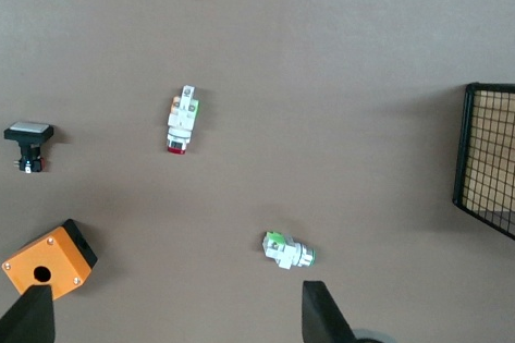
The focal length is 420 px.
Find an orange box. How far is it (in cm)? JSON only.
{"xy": [59, 259], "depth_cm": 50.4}
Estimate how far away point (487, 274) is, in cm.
55.7
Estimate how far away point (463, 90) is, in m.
0.520
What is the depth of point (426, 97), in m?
0.523
